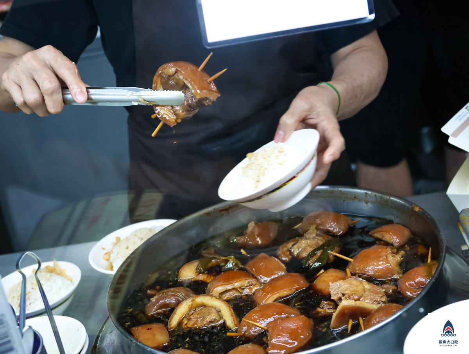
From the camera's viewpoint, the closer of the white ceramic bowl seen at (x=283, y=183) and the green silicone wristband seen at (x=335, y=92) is the white ceramic bowl.
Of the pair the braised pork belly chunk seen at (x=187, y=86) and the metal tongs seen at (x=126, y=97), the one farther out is the braised pork belly chunk.
